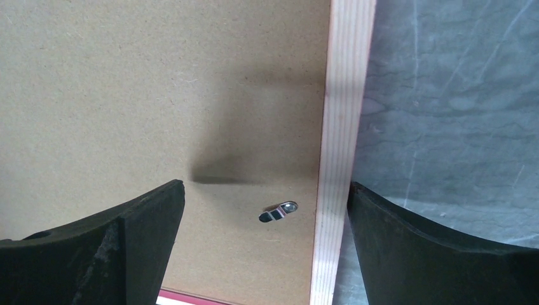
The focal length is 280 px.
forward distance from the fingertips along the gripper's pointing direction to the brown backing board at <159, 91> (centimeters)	3.0
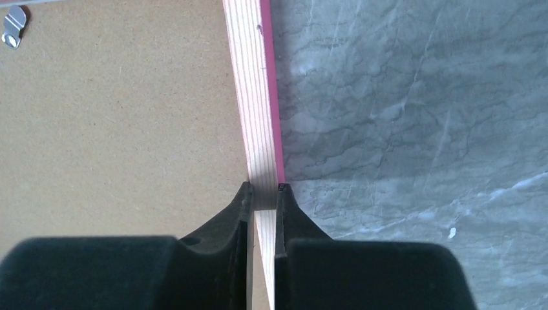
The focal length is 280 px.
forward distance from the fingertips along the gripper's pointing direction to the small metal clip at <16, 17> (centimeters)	5.3
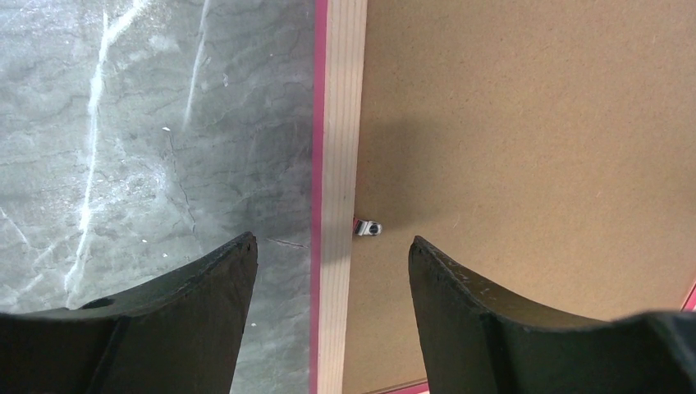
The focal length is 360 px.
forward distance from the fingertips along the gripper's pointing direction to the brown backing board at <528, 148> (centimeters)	5.5
